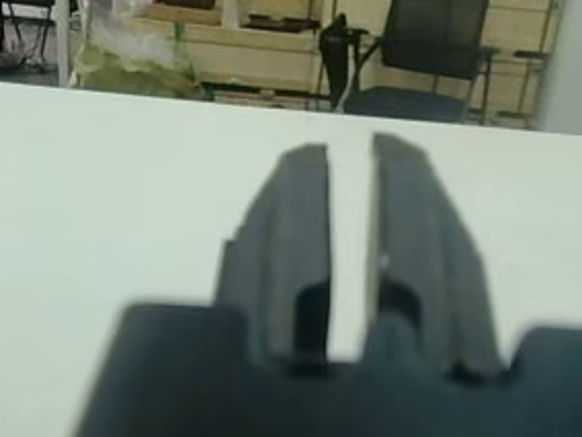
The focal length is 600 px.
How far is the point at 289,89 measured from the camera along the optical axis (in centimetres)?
257.9

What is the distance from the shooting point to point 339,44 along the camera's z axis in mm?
2341

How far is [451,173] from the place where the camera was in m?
0.504

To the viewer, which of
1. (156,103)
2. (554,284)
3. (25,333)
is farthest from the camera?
(156,103)

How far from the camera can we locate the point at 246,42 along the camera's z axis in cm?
252.2

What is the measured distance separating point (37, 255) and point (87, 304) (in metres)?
0.060

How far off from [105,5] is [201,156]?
81.23 inches

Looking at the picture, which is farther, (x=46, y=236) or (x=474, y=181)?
(x=474, y=181)

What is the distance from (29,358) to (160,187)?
197mm

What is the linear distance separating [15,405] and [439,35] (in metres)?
2.363

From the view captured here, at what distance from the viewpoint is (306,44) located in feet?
8.258

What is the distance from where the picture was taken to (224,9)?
8.427ft

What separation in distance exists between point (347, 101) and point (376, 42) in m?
0.297

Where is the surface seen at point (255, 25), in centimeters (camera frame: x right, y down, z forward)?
(-15.2, -82.4, 258.3)

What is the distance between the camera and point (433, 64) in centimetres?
238.5

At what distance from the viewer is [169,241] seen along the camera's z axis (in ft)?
1.166

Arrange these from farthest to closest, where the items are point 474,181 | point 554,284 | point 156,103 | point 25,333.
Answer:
point 156,103, point 474,181, point 554,284, point 25,333

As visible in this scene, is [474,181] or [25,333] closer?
[25,333]

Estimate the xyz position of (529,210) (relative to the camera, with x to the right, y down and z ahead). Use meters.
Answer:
(0.179, -0.006, 0.440)

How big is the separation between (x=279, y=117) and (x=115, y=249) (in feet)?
1.063

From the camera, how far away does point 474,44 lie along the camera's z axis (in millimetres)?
2341

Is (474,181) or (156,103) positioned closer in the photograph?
(474,181)

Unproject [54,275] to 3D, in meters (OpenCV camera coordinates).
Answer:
(-0.116, 0.028, 0.311)
